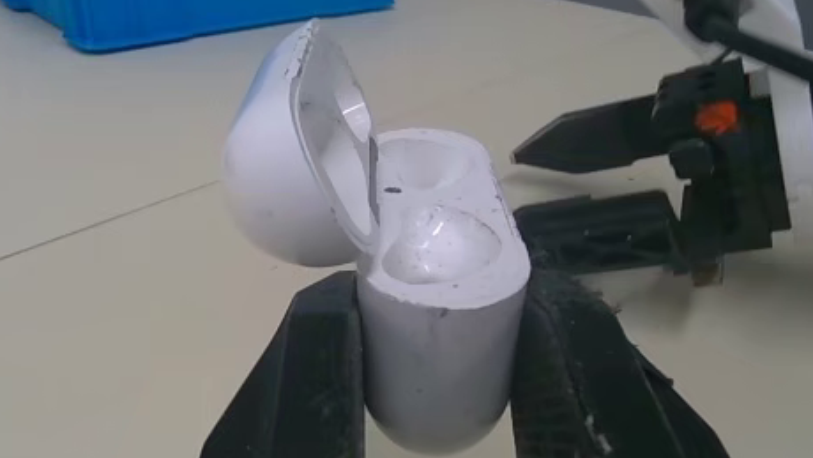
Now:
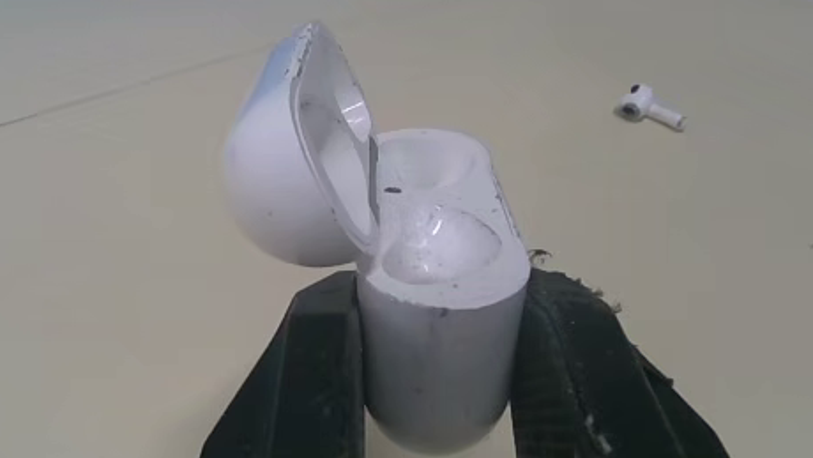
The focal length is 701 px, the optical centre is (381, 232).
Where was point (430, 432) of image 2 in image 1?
on the gripper
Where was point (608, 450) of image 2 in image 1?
on the gripper
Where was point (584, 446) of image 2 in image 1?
on the gripper
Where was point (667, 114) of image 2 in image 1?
hidden
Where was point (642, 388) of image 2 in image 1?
on the gripper
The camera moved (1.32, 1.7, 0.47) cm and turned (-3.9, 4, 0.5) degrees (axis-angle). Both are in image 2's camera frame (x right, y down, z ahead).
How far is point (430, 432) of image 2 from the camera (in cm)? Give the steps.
In image 1: it moves with the camera, so can't triangulate
Depth ≈ 8.4 cm
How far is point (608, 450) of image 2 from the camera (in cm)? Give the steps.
In image 1: it moves with the camera, so can't triangulate
Depth ≈ 6.2 cm
